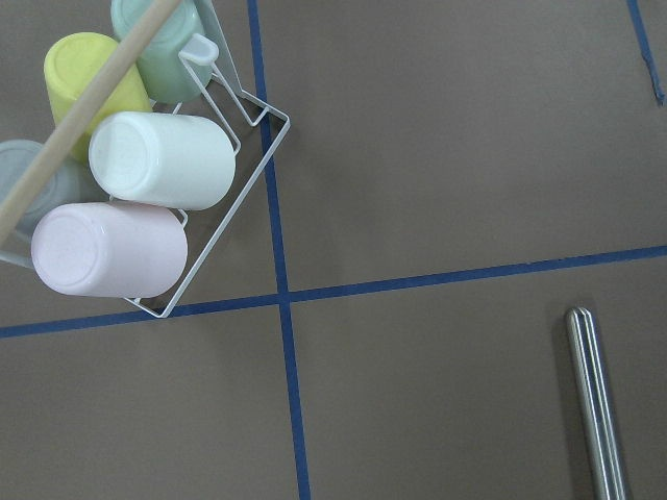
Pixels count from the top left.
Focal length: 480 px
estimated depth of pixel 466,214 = 46.8 cm
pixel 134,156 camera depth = 31.3 cm
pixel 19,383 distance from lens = 44.1 cm
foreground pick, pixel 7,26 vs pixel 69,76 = pixel 69,76
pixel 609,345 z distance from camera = 44.7 cm
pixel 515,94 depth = 48.9 cm
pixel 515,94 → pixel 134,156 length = 37.1 cm
